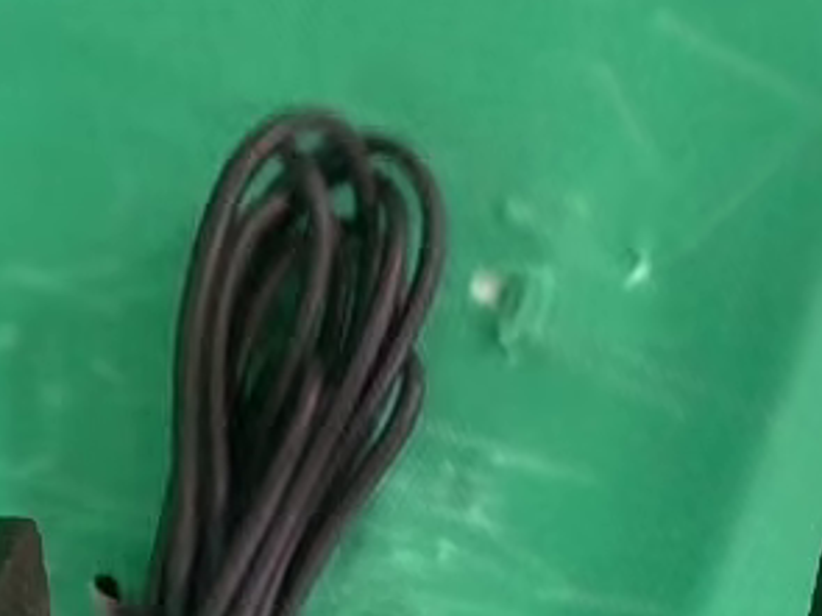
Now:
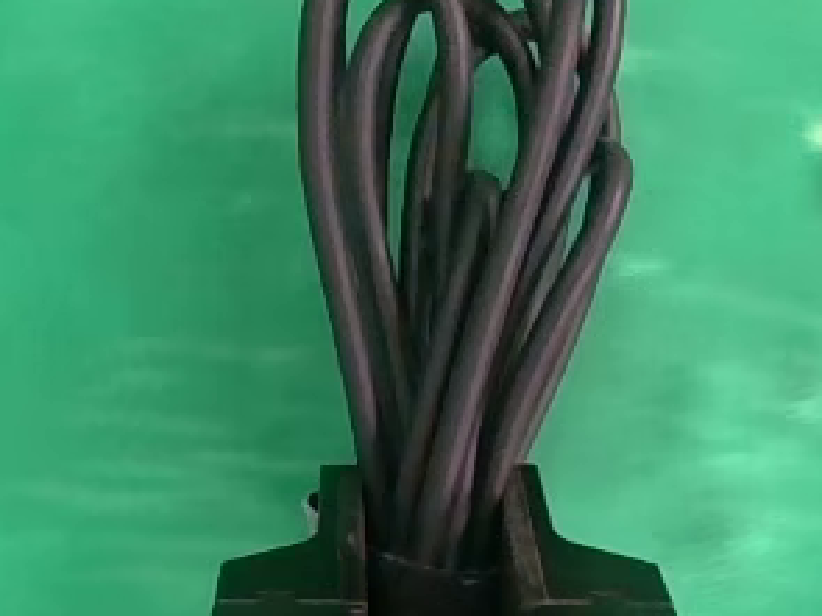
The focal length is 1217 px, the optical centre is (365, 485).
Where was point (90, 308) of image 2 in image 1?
out of view
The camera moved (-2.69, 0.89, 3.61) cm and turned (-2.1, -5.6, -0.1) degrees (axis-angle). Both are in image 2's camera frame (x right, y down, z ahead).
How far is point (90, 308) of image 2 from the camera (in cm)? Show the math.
In image 1: out of view, so can't triangulate
Estimated depth ≈ 19.3 cm
